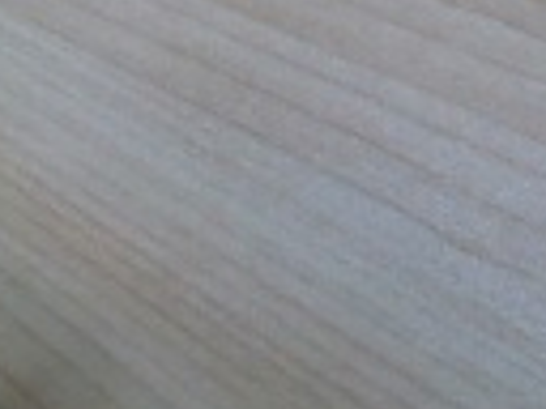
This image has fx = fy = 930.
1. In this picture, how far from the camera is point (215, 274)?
10.6 centimeters
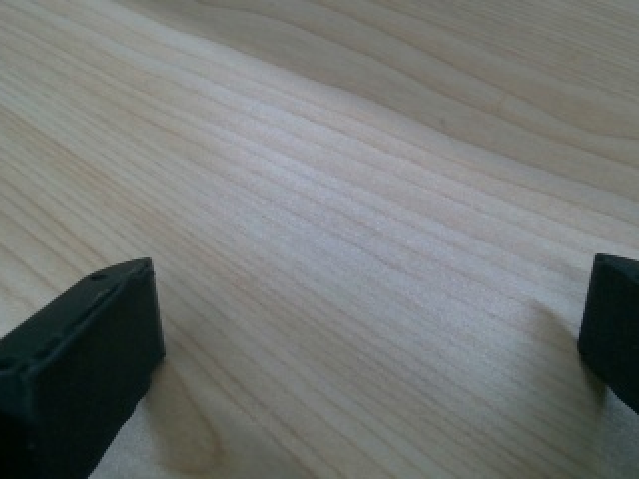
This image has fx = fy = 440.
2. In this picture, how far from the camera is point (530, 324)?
9.9 centimeters
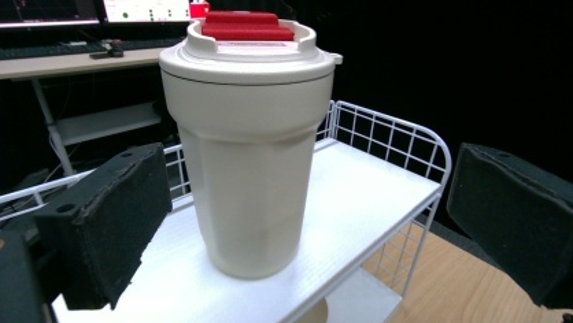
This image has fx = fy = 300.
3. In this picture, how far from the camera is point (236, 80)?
12.1 centimeters
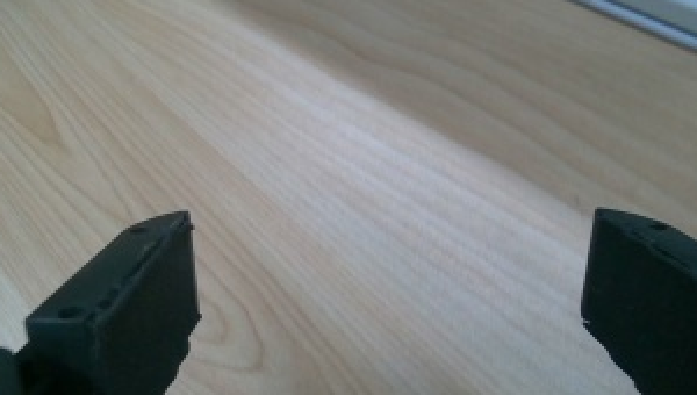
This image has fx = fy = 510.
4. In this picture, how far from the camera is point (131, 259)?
7.7 centimeters
